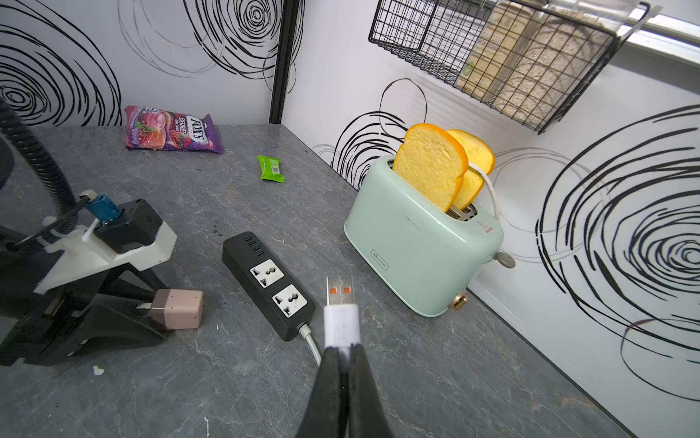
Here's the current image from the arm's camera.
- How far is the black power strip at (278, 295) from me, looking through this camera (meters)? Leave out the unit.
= 0.318
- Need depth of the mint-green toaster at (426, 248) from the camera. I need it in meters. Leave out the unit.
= 0.344
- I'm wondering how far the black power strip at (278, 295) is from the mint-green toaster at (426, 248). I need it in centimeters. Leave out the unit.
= 21.0
